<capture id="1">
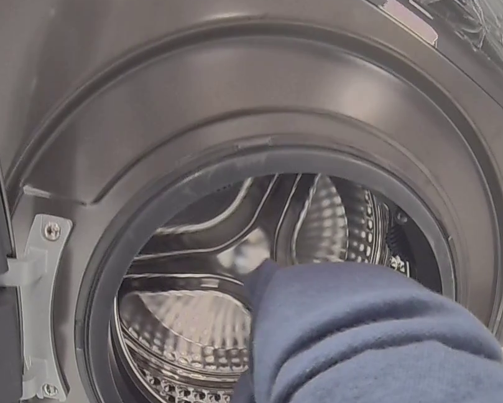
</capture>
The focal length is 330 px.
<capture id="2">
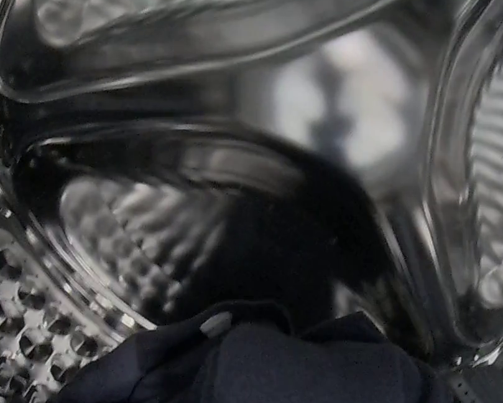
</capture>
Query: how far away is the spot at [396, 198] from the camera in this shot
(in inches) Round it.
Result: 8
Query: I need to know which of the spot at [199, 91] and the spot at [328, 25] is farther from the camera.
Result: spot at [199, 91]
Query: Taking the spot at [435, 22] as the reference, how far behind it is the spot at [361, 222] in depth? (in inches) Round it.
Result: 2
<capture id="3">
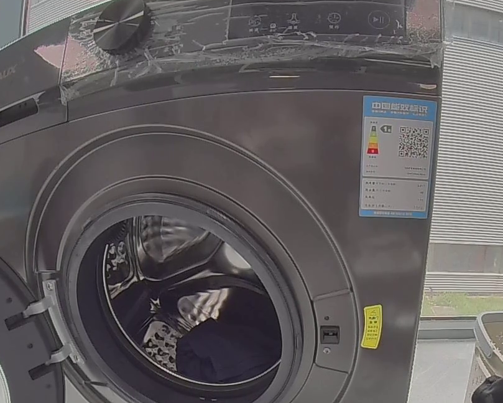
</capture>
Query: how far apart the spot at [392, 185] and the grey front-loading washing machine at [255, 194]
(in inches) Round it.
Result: 5
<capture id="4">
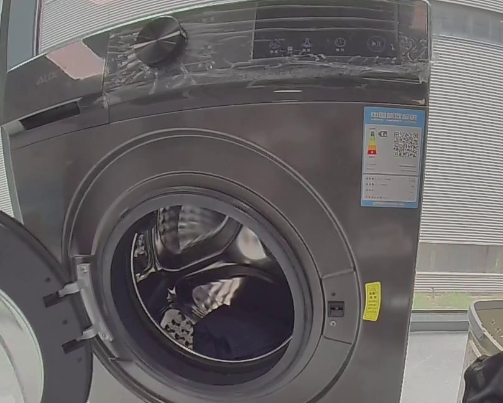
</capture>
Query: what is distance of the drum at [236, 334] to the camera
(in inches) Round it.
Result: 23
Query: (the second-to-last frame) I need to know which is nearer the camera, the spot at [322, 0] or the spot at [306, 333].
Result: spot at [322, 0]
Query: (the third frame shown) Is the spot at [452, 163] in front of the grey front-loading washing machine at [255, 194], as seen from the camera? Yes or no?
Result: No
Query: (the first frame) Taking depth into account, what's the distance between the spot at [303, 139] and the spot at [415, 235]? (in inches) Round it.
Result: 5
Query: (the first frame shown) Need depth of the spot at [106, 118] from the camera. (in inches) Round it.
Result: 8
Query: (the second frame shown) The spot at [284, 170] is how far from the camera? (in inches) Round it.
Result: 8
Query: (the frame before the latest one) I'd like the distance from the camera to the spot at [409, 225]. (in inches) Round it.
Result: 11
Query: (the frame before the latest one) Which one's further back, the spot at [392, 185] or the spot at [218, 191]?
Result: spot at [218, 191]
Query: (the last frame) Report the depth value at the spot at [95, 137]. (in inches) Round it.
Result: 17
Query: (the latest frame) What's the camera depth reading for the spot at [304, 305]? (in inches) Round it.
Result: 16
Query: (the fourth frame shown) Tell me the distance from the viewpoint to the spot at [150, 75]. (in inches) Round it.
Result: 16
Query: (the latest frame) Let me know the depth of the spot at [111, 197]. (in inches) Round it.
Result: 18
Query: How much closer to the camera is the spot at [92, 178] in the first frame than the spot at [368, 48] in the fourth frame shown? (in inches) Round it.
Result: 5
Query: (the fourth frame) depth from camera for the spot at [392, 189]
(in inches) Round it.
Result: 14
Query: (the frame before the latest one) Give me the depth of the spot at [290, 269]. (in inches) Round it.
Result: 13
